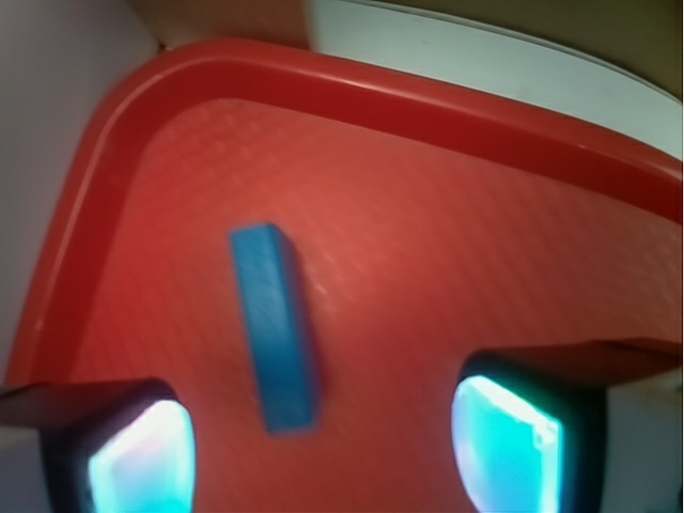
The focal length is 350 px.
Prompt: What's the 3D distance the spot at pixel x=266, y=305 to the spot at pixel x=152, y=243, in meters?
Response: 0.073

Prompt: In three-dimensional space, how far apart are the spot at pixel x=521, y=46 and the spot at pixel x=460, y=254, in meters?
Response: 0.104

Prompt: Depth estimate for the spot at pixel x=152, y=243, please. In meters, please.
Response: 0.169

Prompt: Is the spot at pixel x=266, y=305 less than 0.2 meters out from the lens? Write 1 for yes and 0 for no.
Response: 1

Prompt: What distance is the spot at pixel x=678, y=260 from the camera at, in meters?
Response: 0.143

